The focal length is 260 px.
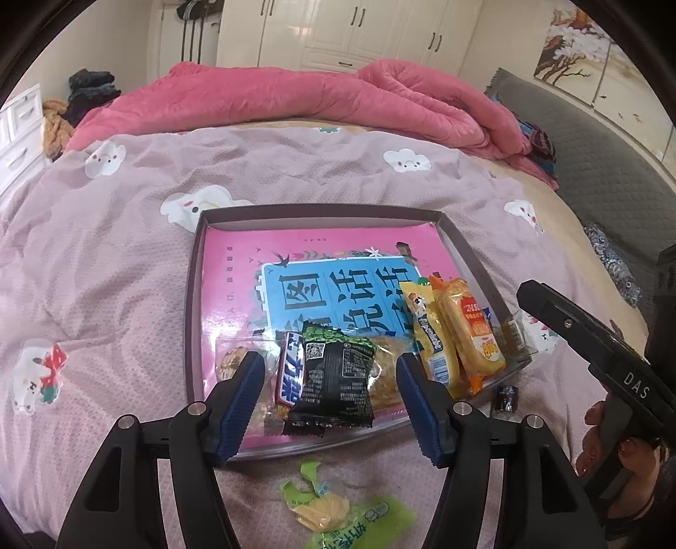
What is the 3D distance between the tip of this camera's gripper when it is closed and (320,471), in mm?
86

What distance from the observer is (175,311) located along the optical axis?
191mm

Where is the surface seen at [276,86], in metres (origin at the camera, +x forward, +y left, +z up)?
(0.492, 0.139, 0.504)

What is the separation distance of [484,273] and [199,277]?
0.993ft

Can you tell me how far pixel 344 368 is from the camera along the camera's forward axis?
153mm

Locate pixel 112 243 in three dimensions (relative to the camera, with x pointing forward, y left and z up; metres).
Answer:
(0.209, 0.244, 0.051)

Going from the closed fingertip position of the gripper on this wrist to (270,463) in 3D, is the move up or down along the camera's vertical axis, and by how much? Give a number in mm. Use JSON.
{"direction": "down", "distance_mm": 80}

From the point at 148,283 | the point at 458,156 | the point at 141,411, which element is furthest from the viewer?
the point at 458,156

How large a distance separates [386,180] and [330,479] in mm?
383

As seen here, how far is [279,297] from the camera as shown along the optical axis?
0.229m

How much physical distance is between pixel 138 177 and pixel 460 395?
0.486m

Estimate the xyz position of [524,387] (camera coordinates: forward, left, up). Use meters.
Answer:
(0.211, -0.206, -0.105)

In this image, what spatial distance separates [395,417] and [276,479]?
97 mm

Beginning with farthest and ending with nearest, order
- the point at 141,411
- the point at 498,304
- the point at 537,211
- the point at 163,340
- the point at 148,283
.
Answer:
the point at 537,211 → the point at 498,304 → the point at 148,283 → the point at 163,340 → the point at 141,411

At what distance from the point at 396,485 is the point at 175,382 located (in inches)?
7.09

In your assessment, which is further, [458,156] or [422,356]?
[458,156]

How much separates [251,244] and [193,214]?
8.7 centimetres

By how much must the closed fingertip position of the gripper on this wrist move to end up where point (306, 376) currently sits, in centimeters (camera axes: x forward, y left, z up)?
(2.6, 1.6, -1.9)

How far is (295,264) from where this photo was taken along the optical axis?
25.5cm

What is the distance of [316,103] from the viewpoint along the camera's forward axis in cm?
54.4

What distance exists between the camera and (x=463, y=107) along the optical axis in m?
0.701

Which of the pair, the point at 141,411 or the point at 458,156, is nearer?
the point at 141,411

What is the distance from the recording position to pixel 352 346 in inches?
6.63

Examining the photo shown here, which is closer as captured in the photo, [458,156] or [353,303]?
[353,303]

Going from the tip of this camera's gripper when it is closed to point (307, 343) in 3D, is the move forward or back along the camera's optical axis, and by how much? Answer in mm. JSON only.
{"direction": "forward", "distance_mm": 42}

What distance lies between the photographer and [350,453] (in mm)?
159

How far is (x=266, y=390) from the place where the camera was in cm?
16.3
